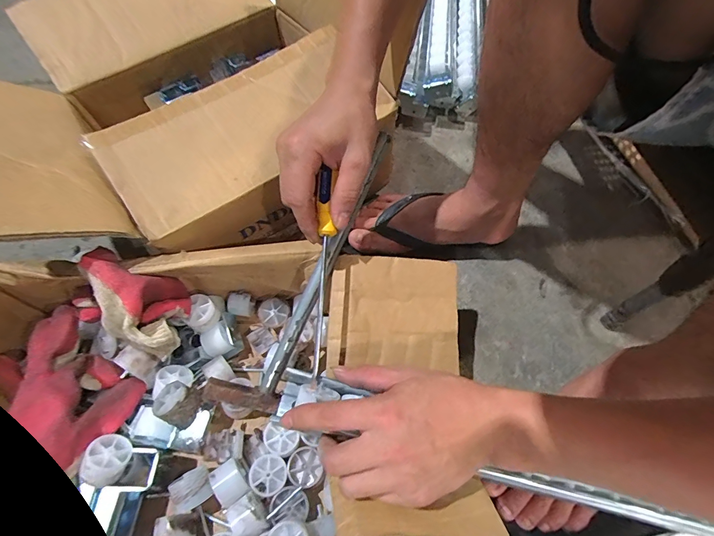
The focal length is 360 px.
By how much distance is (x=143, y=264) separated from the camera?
354mm

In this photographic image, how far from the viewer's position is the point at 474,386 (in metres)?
0.270

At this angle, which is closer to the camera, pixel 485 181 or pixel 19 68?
pixel 485 181

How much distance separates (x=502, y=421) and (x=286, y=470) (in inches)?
8.37

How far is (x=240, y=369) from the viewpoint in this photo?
419mm

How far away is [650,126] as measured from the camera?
0.987 ft

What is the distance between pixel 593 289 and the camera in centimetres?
50.0

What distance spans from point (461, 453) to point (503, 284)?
295 mm

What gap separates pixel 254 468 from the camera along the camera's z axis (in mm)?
346

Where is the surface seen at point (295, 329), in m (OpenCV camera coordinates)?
(-0.061, 0.061, 0.362)

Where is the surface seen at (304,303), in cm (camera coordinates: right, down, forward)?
(-5.2, 3.5, 36.1)

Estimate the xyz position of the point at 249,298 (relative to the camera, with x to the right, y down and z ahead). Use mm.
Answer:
(-125, 35, 424)

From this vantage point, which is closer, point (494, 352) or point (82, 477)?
point (82, 477)

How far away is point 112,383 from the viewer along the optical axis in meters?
0.365

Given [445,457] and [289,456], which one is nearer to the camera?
[445,457]

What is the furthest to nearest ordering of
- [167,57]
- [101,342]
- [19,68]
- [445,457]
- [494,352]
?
[19,68] → [167,57] → [494,352] → [101,342] → [445,457]

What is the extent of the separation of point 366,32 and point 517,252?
363 millimetres

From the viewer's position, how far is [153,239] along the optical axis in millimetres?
353

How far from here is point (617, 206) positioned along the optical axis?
0.584 m

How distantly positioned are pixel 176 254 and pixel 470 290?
1.175 feet

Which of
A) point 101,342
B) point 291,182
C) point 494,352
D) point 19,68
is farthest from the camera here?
point 19,68

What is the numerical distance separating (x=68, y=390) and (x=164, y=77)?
427mm

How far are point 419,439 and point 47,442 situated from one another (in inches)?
12.09
